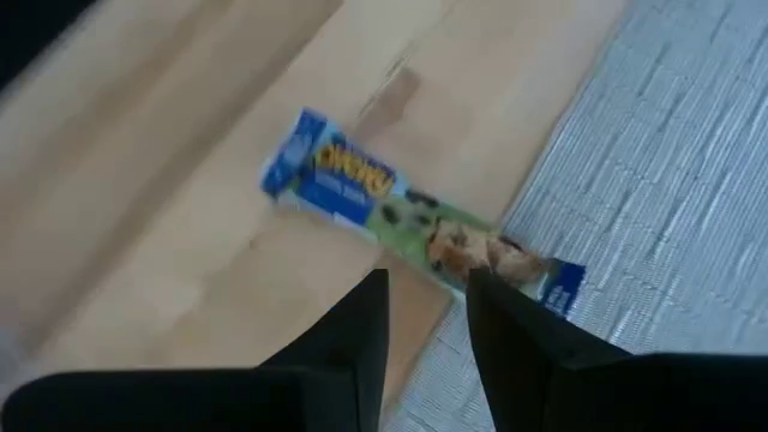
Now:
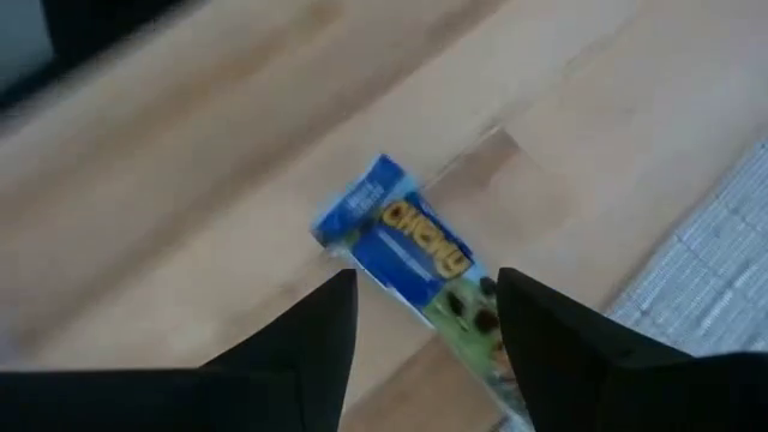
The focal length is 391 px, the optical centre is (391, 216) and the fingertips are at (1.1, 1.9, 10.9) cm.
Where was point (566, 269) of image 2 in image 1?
[476, 172]
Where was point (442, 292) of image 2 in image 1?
[376, 207]
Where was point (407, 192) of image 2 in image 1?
[332, 136]
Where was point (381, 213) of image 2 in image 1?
[313, 157]
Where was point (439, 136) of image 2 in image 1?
[353, 82]
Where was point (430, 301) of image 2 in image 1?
[368, 217]
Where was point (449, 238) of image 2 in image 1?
[373, 164]
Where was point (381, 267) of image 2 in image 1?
[325, 200]
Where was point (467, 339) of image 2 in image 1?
[405, 239]
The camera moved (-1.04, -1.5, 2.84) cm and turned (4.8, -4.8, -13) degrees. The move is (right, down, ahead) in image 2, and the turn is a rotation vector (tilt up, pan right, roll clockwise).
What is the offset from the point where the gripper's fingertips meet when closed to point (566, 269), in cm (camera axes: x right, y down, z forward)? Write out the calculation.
Match in image 1: (476, 172)
Lens distortion: small
Corrected for the turn = (476, 172) rotated by (-4.8, 4.8, 13) degrees = (515, 228)
Shift in x = 515 - 566 = -51 px
Pixels from centre = 515 - 391 = 124 px
Depth = (focal length * move right - pixels from centre * move ahead) / shift = (391 * (-1.04) - 124 * 2.84) / (-51) = (-406.64 - 352.16) / (-51) = -758.8 / (-51) = 14.9 cm
Right of the camera = (x - centre x) * depth / focal length = (566 - 391) * 14.9 / 391 = 6.7 cm
Down from the camera = (y - centre y) * depth / focal length = (269 - 216) * 14.9 / 391 = 2.0 cm
From the fingertips = (right, down, depth) - fingertips = (6.7, 2.0, 14.9) - (1.1, 1.9, 10.9) = (5.6, 0.1, 4.0) cm
Between the fingers? no
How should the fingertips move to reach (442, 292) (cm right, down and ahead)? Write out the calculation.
Match in image 1: (376, 207)
Lens distortion: small
Corrected for the turn = (376, 207) rotated by (-4.8, 4.8, 13) degrees = (407, 240)
Shift in y = 240 - 292 = -52 px
Pixels from centre = 240 - 216 = 24 px
Depth = (focal length * move down - pixels from centre * move ahead) / shift = (391 * (-1.5) - 24 * 2.84) / (-52) = (-586.5 - 68.16) / (-52) = -654.66 / (-52) = 12.6 cm
Right of the camera = (x - centre x) * depth / focal length = (442 - 391) * 12.6 / 391 = 1.6 cm
Down from the camera = (y - centre y) * depth / focal length = (292 - 216) * 12.6 / 391 = 2.4 cm
From the fingertips = (right, down, depth) - fingertips = (1.6, 2.4, 12.6) - (1.1, 1.9, 10.9) = (0.5, 0.5, 1.7) cm
Between the fingers? maybe
